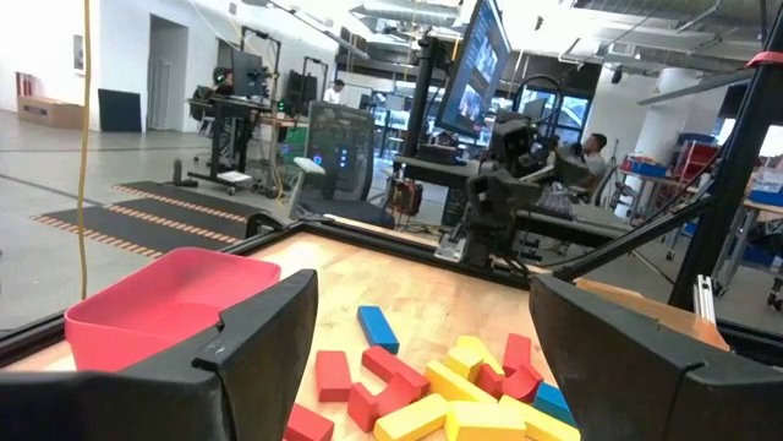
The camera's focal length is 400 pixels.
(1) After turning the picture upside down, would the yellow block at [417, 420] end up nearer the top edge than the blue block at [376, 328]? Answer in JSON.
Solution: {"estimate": "yes"}
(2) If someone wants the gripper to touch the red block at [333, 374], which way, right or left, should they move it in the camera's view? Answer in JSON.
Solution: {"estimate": "left"}
